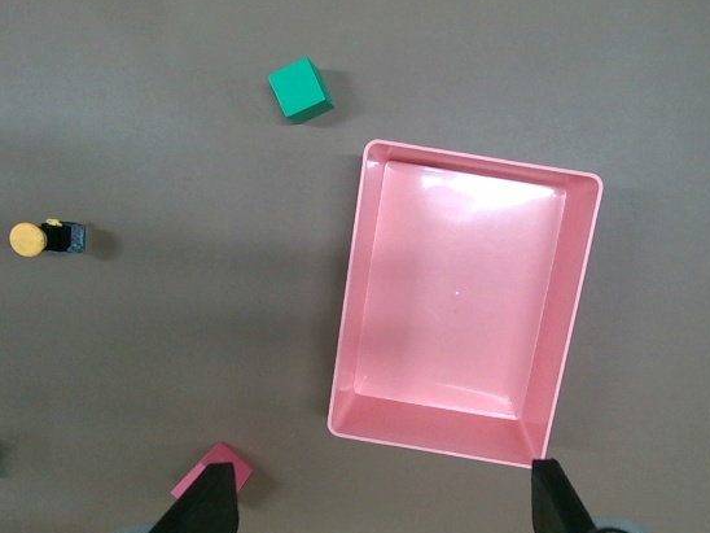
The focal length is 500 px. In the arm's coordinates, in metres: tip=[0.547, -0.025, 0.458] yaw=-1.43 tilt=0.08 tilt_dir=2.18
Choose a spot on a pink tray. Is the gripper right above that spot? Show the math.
Pink tray: at (354, 311)
Where the gripper would land: (432, 276)
Offset right in the image ≈ -0.089 m
Offset up in the image ≈ -0.035 m
Image right, in the arm's axes = (cos(yaw), sin(yaw)) = (cos(-1.43), sin(-1.43)) = (0.140, -0.990)
Image up, in the arm's axes = (-sin(yaw), cos(yaw)) = (0.990, 0.140)
Move = offset right * image right + offset up * image up = -0.089 * (0.140, -0.990) + (-0.035) * (0.990, 0.140) = (-0.047, 0.083) m
Target = tip + move = (0.547, -0.025) + (-0.047, 0.083) = (0.500, 0.058) m
Length of the move = sqrt((-0.047)^2 + 0.083^2) = 0.095 m
Lined up (within 0.02 m)? 0.095 >= 0.02, so no
